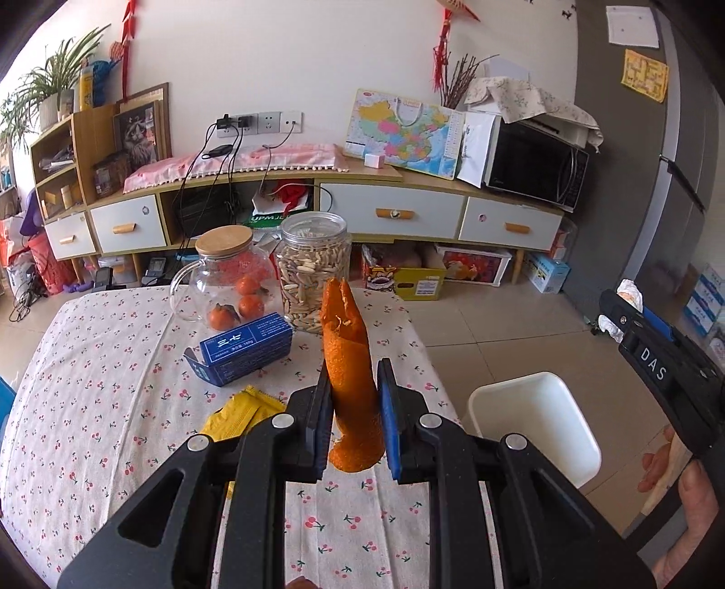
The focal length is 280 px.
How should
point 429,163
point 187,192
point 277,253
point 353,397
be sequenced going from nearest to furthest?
1. point 353,397
2. point 277,253
3. point 187,192
4. point 429,163

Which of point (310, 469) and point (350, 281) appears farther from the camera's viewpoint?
point (350, 281)

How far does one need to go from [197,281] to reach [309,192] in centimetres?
63.7

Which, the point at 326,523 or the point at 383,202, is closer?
the point at 326,523

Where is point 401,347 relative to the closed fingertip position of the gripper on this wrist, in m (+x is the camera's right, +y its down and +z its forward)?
(0.064, 0.033, 0.262)

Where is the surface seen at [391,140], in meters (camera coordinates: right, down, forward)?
(0.127, -0.581, 0.892)

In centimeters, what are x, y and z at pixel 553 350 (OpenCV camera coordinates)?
(71.8, 18.4, 82.5)

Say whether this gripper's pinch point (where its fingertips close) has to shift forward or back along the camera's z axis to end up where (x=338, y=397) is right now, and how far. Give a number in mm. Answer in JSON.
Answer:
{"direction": "back", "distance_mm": 29}

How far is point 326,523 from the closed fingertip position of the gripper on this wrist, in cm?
18.9

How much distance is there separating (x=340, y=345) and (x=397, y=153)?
98.2cm

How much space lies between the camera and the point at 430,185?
818 millimetres

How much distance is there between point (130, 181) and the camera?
2.300 ft

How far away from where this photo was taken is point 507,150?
0.690 m

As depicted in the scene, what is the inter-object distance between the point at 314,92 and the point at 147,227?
0.779m

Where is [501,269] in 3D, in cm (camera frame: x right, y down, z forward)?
(61.0, -12.7, 106.1)

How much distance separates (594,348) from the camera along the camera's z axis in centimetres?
82.9

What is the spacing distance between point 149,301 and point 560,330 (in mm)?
1306

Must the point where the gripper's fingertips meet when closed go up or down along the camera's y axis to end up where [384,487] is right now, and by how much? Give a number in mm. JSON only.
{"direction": "down", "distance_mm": 152}

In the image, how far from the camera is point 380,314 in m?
0.437

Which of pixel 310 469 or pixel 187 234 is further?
pixel 187 234

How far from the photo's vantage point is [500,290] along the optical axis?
3.555 ft

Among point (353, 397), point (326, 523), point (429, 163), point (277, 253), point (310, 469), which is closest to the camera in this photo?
point (310, 469)

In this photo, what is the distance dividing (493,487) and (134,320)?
520 millimetres

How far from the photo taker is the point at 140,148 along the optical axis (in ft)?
2.584

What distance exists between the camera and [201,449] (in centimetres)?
6.2

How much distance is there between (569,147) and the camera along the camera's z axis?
2.168 feet

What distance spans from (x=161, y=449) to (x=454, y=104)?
1240 mm
